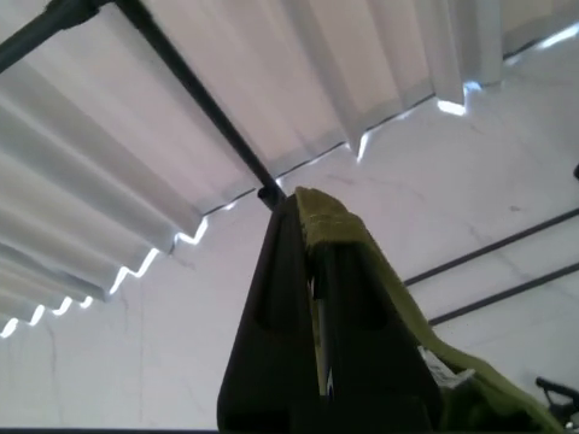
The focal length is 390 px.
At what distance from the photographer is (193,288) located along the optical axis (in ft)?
5.38

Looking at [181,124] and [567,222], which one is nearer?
[567,222]

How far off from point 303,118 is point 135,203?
29.88 inches

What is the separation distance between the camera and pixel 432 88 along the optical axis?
1.55 metres

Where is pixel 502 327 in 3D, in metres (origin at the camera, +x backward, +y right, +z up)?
(-1.086, 0.583, -0.302)

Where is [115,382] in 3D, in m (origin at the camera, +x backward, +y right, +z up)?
(-1.562, -0.713, -0.681)

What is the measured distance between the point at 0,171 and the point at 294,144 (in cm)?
107.5

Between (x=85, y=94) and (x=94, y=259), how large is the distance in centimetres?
82.1

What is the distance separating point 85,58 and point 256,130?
0.64 m

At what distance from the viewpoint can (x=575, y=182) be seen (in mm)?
1198

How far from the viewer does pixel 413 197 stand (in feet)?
4.64

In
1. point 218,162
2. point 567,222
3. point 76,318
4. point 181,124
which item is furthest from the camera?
point 76,318

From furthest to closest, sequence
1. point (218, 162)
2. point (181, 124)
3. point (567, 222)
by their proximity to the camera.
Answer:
point (218, 162) → point (181, 124) → point (567, 222)

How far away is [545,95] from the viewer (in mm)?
1391

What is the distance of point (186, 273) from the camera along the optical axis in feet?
5.58

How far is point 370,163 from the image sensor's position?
5.161 feet

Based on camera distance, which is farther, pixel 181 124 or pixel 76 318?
pixel 76 318

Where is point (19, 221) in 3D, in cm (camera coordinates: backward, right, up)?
(-144.9, -103.6, -1.6)

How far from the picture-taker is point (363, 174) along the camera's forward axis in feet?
5.12

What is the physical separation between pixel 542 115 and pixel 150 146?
1383mm

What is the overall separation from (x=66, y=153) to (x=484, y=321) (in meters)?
1.42

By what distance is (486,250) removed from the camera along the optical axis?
1.20 meters

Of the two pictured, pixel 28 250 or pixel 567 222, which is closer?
pixel 567 222
